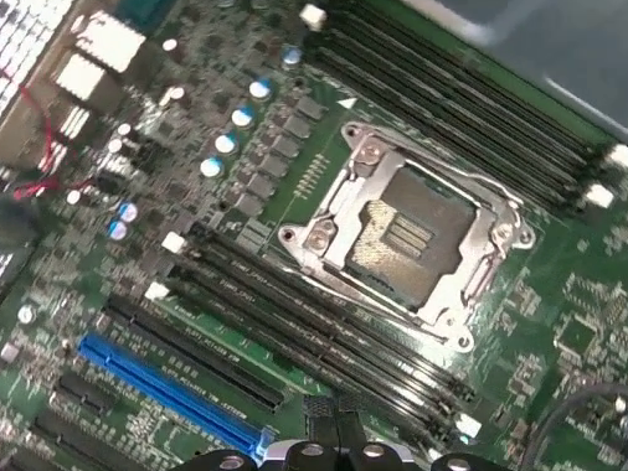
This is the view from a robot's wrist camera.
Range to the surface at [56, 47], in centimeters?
Around 18.8 cm.
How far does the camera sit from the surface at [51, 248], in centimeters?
It's 22.2 cm away.
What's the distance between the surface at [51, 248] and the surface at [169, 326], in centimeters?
Looks like 6.5 cm.
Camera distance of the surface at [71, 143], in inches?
The camera is 8.2 in from the surface at [71, 143].
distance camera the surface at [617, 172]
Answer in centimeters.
Close to 21.3 cm.
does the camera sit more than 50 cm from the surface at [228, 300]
No.
